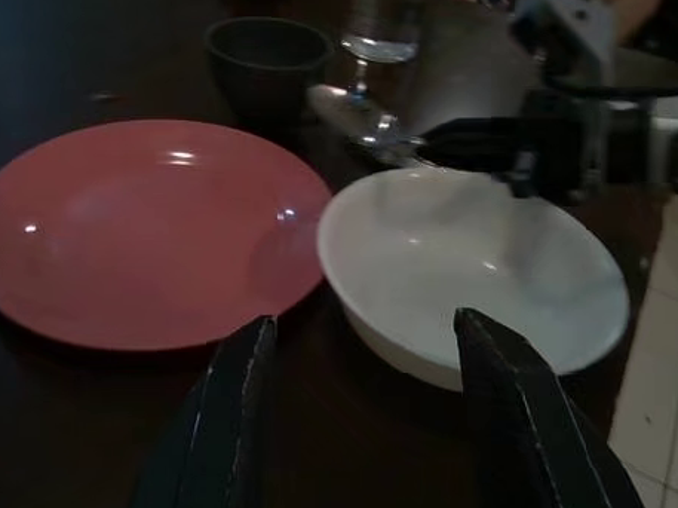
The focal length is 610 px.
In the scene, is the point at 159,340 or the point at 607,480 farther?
the point at 159,340

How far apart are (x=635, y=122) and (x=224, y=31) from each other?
0.983 ft

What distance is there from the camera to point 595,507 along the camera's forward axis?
69 millimetres

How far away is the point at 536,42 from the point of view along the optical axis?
1.113 ft

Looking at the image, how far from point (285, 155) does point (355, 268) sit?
4.83 inches

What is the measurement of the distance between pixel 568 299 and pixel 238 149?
0.23 m

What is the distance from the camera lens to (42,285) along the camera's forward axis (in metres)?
0.31

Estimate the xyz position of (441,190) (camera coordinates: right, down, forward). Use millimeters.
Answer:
(62, -38, 379)

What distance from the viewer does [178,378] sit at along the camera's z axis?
0.948ft

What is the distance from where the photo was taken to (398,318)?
13.10 inches

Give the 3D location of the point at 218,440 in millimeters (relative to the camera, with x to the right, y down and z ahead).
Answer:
(-15, 23, 75)

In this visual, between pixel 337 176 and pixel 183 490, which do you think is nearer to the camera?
pixel 183 490

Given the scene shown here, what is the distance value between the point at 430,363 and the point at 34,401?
0.582 feet

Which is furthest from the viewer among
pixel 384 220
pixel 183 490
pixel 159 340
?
pixel 384 220

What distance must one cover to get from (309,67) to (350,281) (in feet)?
0.59

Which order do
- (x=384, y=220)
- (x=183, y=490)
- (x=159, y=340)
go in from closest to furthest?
(x=183, y=490) → (x=159, y=340) → (x=384, y=220)

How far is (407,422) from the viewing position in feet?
0.94

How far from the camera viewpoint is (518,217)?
0.37m

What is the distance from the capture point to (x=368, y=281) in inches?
13.52

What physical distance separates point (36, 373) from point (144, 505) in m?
0.24

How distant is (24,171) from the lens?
374mm

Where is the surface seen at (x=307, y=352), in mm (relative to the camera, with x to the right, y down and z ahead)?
(-16, 50, 314)

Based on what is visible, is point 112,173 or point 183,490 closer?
point 183,490
